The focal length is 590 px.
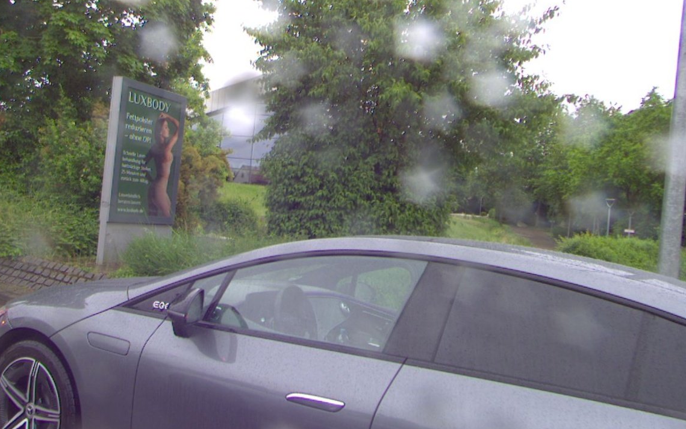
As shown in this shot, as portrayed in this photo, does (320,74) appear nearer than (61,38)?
Yes

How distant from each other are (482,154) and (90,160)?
6.05 m

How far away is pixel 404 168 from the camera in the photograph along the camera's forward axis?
8.47 meters

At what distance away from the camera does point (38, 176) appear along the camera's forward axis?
10.1 m

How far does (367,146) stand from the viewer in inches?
363

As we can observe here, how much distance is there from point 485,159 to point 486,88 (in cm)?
113

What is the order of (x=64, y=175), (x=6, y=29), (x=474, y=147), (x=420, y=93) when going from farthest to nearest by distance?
(x=6, y=29)
(x=64, y=175)
(x=474, y=147)
(x=420, y=93)

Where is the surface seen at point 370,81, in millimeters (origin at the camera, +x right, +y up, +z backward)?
(322, 1592, -7457)

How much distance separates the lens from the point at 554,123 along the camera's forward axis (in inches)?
301

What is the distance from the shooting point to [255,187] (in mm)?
50458

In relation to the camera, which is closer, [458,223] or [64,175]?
[458,223]

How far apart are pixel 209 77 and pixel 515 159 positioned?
58.8 feet

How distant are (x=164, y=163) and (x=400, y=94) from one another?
167 inches

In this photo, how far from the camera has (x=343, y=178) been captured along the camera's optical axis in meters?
7.40

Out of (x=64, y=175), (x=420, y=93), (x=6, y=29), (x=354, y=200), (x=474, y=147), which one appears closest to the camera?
(x=420, y=93)

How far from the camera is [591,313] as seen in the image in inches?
81.6

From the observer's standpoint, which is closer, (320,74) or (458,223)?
(320,74)

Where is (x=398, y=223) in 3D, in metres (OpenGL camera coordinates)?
(0.66, -0.11, -7.43)

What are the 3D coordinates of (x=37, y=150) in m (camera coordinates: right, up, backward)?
(-5.39, 1.10, -9.89)

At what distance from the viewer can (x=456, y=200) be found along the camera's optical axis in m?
8.41

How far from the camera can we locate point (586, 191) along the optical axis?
4843cm

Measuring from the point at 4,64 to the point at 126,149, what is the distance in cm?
362

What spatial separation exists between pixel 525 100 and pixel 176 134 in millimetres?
4907
